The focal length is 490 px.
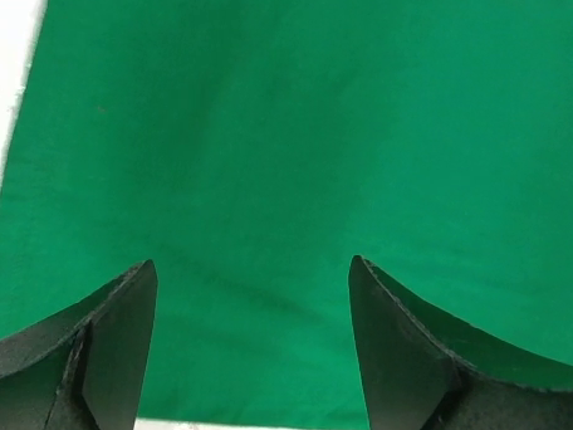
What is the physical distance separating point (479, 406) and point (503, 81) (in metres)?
0.24

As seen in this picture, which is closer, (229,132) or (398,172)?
(229,132)

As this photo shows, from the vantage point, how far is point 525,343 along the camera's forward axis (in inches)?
13.07

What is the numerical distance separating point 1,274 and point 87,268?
37mm

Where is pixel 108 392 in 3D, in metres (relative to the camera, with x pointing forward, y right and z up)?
(0.100, -0.037, -0.037)

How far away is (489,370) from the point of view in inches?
2.85

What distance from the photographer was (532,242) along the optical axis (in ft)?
1.01

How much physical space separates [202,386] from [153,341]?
40 millimetres

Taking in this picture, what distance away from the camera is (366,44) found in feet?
0.79

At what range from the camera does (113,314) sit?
0.339 feet

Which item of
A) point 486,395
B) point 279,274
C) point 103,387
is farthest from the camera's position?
point 279,274

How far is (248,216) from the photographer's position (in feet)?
0.80

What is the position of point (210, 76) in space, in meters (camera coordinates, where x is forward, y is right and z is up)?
(0.219, -0.034, 0.063)

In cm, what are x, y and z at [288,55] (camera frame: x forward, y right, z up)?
(22.8, 0.1, 7.4)

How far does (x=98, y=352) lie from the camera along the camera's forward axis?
0.308ft

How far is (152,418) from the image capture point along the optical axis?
0.851ft

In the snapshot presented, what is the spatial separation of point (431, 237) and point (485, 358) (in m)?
0.21

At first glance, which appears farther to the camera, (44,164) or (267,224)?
(267,224)

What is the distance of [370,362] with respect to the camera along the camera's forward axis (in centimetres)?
12.6

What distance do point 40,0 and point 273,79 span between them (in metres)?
0.10

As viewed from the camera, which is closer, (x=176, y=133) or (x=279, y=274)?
(x=176, y=133)

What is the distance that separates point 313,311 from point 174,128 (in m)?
0.12

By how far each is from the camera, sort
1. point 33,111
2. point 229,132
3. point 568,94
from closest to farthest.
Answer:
point 33,111 → point 229,132 → point 568,94
